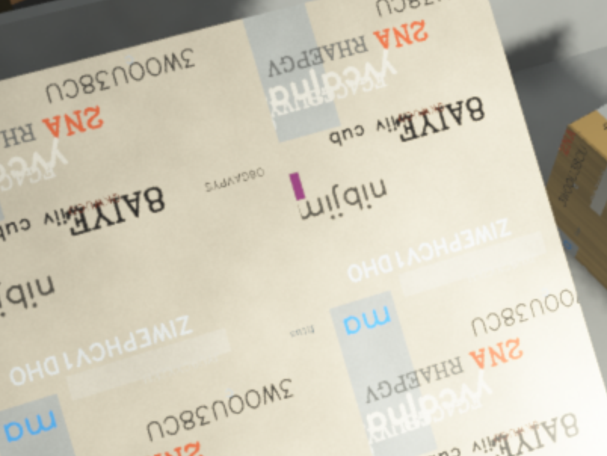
<question>Report the depth value at the spot at (298, 310).</question>
<answer>The depth at the spot at (298, 310) is 29.3 cm.</answer>
<question>I want to know how far the spot at (554, 360) is from the camera.</question>
<answer>The depth of the spot at (554, 360) is 30.4 cm.</answer>
<question>Is the camera more than 64 cm away from the spot at (141, 118)? Write 1 for yes and 0 for no.</question>
<answer>0</answer>
<question>how far away is the spot at (406, 314) from the camera in this shot</question>
<answer>The camera sees the spot at (406, 314) at a depth of 29.8 cm.</answer>
<question>What distance is the spot at (174, 68) from the camera at?</question>
<answer>The spot at (174, 68) is at a depth of 29.3 cm.</answer>
<question>depth from camera for the spot at (266, 174)</question>
<answer>Along the camera's viewing axis, the spot at (266, 174) is 29.5 cm out.</answer>
<question>camera to the spot at (571, 400) distance pls</question>
<answer>The camera is separated from the spot at (571, 400) by 30.4 cm.</answer>
